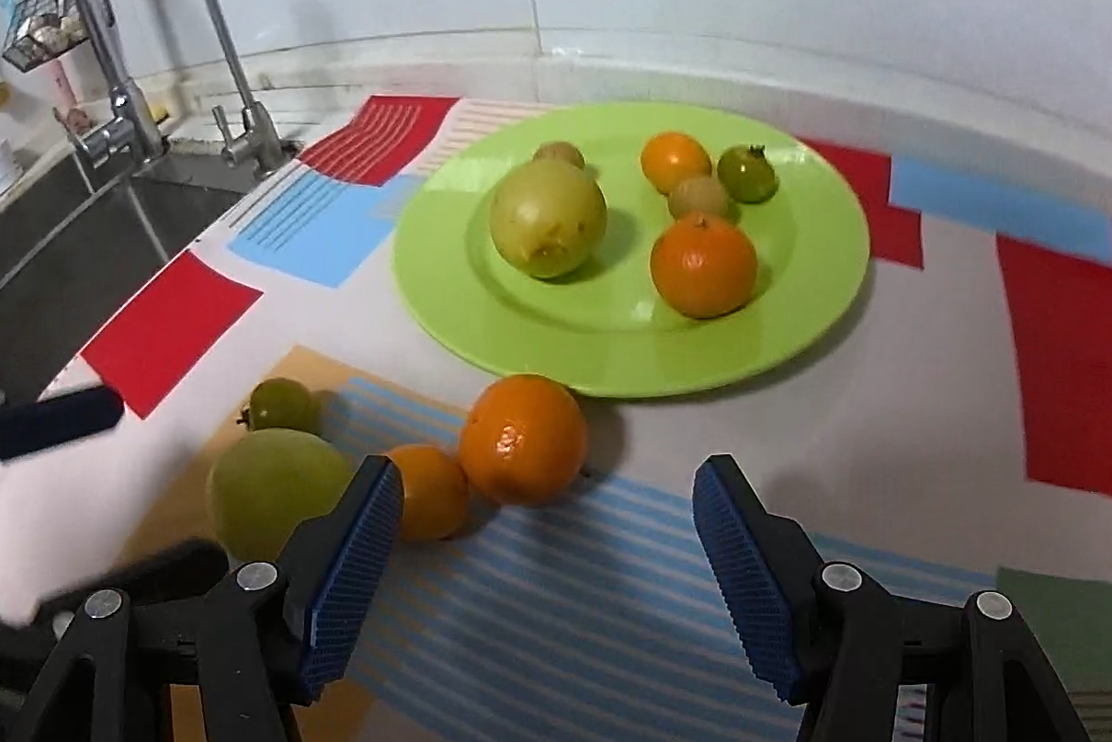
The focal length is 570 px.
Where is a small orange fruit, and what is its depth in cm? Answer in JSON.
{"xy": [675, 157], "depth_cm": 26.4}
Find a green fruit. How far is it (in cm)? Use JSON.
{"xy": [271, 481], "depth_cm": 14.1}
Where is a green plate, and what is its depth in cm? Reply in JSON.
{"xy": [597, 331], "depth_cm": 22.1}
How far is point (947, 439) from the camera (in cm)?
16.5
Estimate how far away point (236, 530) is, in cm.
13.6
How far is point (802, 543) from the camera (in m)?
0.08
